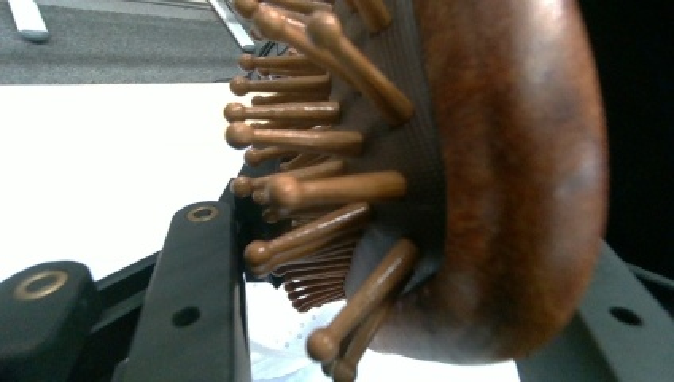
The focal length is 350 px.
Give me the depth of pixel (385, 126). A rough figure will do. The camera is 0.07 metres from pixel (385, 126).
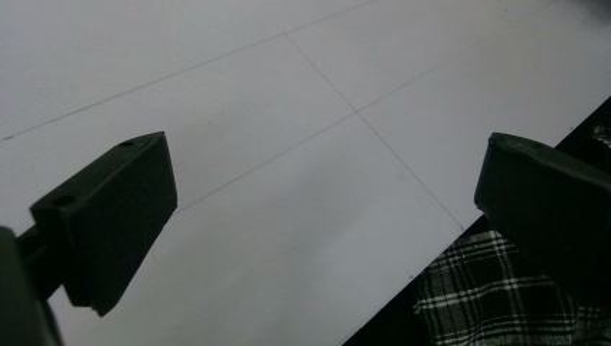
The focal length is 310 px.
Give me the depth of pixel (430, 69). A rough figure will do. The camera is 0.26 metres from pixel (430, 69).
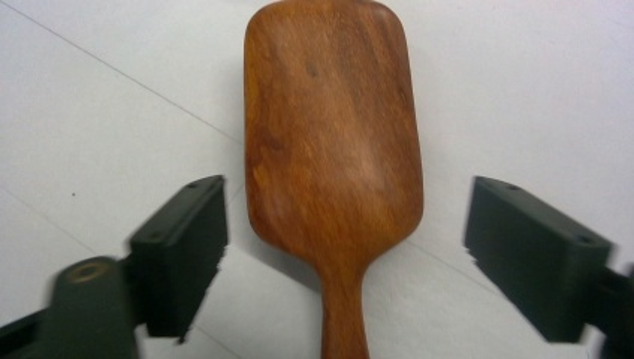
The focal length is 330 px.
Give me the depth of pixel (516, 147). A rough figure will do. The camera is 0.20 metres from pixel (516, 147).
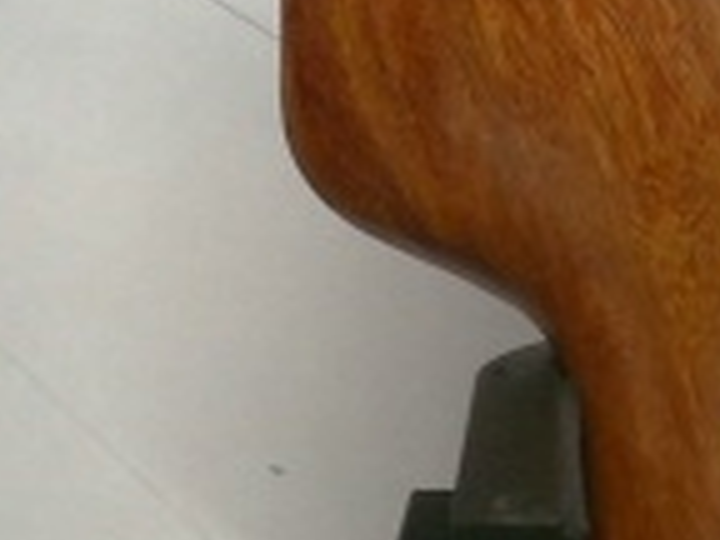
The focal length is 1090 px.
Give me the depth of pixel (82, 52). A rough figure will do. The camera is 0.28 metres from pixel (82, 52).
